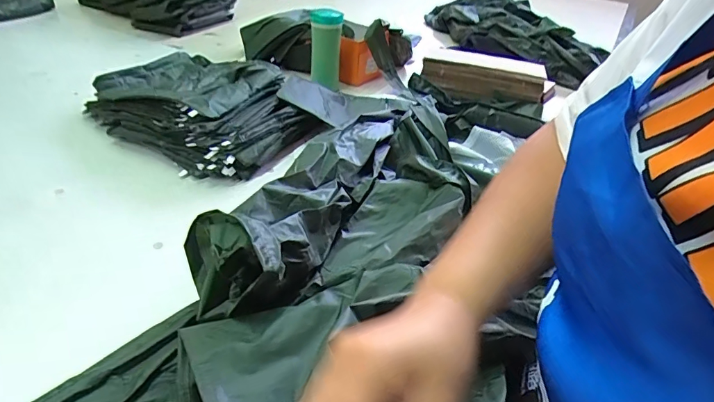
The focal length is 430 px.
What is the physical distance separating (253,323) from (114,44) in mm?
1047

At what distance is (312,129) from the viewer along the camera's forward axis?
0.913m

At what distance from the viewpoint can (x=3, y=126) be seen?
0.808 metres

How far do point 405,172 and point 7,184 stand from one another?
617 mm

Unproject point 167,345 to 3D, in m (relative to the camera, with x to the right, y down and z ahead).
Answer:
(-0.196, 0.149, 0.450)

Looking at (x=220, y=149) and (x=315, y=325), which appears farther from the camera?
(x=220, y=149)

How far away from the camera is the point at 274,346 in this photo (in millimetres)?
409

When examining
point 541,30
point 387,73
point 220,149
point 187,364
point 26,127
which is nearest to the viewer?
point 187,364

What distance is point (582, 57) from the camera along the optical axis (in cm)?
140.9

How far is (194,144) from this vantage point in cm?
74.3

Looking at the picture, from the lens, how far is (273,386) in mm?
384

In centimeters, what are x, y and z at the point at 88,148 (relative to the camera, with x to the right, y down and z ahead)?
(-47.7, -9.3, 77.3)

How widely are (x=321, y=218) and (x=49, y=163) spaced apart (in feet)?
1.697

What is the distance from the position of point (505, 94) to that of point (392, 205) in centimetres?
68.2

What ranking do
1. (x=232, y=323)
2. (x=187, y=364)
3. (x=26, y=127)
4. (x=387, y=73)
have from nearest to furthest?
(x=187, y=364), (x=232, y=323), (x=26, y=127), (x=387, y=73)

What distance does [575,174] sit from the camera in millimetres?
242

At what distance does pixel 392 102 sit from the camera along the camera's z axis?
113.8cm

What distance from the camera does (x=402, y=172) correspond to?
697 millimetres

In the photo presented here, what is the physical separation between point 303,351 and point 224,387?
0.258 ft

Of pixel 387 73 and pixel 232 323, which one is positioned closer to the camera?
pixel 232 323

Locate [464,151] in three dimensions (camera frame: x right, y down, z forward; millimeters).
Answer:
(217, -100, 879)

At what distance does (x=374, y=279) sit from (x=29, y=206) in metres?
0.537

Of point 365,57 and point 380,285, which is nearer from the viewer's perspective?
point 380,285
